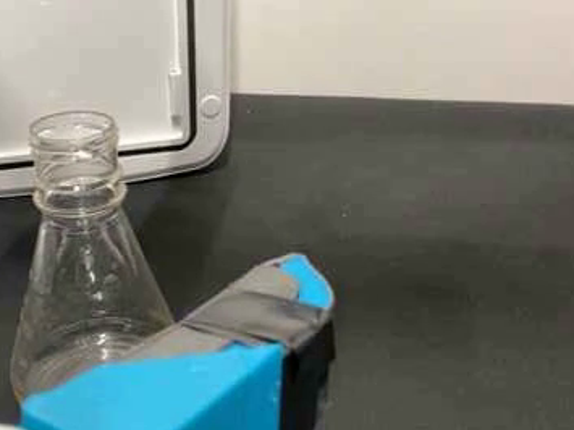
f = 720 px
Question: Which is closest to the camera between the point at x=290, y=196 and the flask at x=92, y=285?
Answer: The flask at x=92, y=285

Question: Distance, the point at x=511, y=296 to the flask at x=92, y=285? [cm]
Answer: ~24.6 centimetres

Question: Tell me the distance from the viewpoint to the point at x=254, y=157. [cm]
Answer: ~59.5 centimetres

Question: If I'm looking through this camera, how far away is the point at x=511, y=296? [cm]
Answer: ~42.8 centimetres

